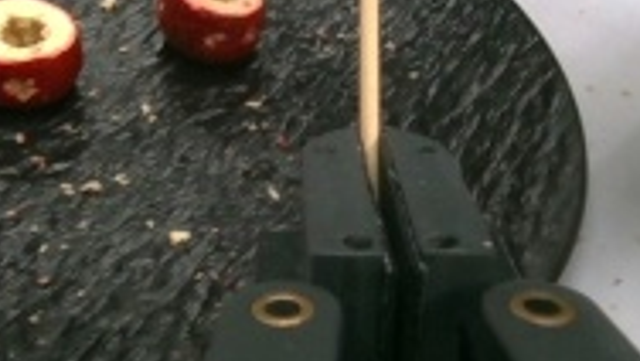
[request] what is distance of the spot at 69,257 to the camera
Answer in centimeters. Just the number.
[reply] 16.0
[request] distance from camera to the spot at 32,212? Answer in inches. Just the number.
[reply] 6.6
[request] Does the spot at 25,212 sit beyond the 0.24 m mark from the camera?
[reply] No
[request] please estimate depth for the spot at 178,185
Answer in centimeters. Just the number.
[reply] 18.2
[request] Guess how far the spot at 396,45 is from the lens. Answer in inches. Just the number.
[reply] 9.1
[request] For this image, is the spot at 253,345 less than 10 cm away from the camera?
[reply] Yes
